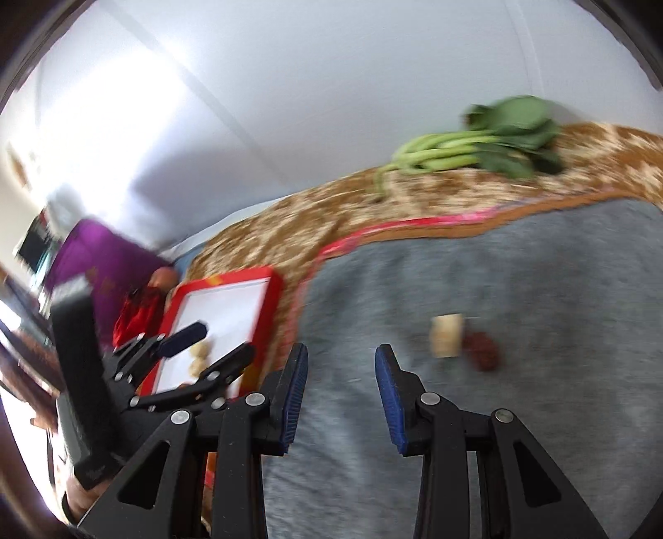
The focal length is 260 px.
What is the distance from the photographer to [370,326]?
0.21m

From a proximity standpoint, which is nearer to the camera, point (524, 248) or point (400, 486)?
point (400, 486)

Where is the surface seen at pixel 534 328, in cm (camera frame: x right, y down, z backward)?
(13.6, 3.0, -13.6)

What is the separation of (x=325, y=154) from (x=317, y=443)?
34.6 centimetres

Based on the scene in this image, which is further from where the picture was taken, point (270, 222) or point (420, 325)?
point (270, 222)

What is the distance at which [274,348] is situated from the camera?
0.827 ft

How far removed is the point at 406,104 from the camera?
23.2cm

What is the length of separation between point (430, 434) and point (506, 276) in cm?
14.6

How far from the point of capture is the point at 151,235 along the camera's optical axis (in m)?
0.67

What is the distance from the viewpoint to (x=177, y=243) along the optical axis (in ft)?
2.16

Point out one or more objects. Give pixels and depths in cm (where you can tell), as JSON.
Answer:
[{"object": "grey mat", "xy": [560, 290]}, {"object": "pale chunk", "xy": [446, 334], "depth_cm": 15.8}, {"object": "dark date", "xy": [481, 348], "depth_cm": 14.9}]

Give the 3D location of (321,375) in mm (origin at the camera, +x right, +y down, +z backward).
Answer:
(-15, 80, -214)

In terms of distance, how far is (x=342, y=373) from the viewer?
8.11 inches

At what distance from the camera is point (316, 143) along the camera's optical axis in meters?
0.31

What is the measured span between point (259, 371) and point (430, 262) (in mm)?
196

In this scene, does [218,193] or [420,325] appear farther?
[218,193]

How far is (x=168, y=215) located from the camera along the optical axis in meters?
0.55

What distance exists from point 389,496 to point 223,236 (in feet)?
1.52
